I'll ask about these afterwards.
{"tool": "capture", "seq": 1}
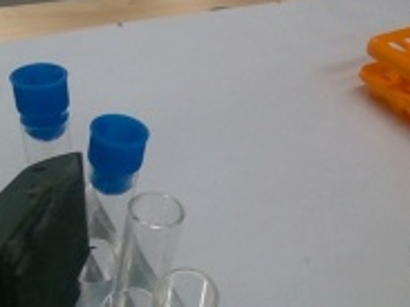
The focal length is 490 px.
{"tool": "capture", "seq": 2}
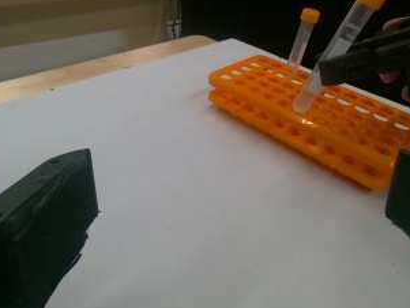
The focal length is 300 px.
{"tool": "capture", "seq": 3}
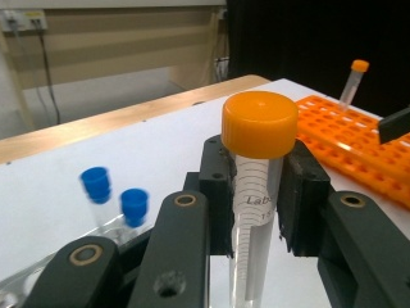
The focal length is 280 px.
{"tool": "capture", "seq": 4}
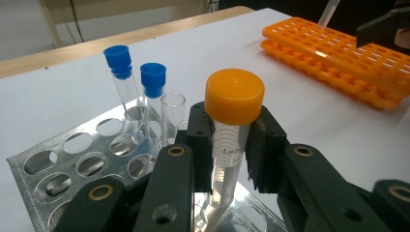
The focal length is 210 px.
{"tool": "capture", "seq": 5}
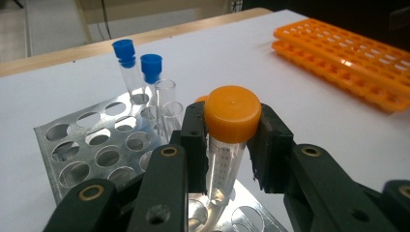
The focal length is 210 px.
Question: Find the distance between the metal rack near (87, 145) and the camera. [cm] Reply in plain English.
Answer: The camera is 15.6 cm from the metal rack near (87, 145).

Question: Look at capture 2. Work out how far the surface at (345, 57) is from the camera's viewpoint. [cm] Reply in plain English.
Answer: 23.9 cm.

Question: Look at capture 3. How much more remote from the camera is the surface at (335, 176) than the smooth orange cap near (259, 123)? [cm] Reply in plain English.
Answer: By about 30.3 cm.

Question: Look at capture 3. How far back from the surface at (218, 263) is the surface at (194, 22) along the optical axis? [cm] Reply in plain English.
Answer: It's 147.8 cm deeper.

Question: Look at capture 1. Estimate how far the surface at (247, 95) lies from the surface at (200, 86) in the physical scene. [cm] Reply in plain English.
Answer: Roughly 3.9 cm in a straight line.

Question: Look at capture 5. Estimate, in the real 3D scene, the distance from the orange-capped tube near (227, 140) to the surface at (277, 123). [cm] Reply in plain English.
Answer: Approximately 2.2 cm.

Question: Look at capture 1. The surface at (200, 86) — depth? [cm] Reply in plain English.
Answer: Close to 39.3 cm.

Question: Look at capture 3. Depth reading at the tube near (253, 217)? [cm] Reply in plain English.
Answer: It's 9.5 cm away.

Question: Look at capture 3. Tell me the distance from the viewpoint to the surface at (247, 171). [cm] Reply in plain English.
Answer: I'd estimate 8.7 cm.

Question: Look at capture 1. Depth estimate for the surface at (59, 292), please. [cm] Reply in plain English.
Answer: 8.2 cm or so.

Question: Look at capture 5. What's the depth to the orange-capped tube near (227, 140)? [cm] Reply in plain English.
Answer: Estimated at 9.1 cm.

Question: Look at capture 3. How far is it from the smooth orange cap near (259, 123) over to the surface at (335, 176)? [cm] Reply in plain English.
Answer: Best guess: 34.9 cm.

